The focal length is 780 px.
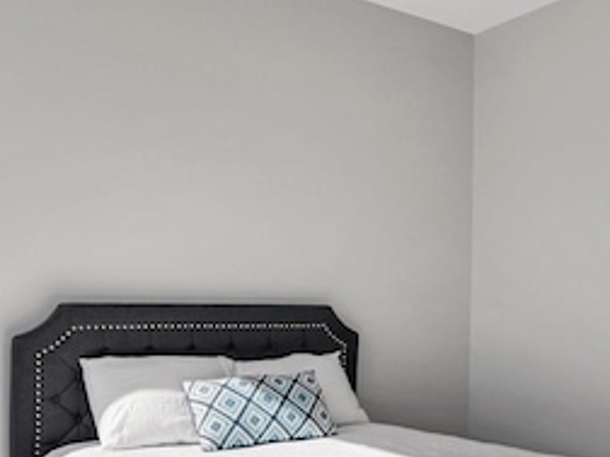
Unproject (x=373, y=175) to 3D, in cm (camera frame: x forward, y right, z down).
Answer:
(426, 37, -27)

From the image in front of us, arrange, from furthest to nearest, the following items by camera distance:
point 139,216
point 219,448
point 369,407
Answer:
point 369,407, point 139,216, point 219,448

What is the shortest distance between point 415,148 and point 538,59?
0.81 metres

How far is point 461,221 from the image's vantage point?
15.1ft

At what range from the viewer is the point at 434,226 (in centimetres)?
449

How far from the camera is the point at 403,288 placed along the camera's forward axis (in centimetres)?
432

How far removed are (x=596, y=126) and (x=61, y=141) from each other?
257 cm

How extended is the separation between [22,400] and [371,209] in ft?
6.70

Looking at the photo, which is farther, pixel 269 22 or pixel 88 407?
pixel 269 22

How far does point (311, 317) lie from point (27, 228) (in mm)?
1360

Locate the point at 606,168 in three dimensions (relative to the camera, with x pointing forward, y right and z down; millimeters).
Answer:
(3949, 1511, -291)

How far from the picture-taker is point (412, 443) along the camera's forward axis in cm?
299

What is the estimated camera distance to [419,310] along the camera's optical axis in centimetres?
437

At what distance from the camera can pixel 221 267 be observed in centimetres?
367

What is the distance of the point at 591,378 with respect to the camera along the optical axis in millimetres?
3899

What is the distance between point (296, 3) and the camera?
406 cm

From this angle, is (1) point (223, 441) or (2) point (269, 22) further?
(2) point (269, 22)

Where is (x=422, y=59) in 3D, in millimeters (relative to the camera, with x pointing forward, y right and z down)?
(4529, 661, -926)

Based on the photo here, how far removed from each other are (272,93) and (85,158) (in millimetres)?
1010

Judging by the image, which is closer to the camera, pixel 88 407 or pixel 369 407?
pixel 88 407

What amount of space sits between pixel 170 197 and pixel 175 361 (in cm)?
77

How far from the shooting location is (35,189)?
10.6ft

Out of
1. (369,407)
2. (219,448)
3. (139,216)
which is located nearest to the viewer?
(219,448)
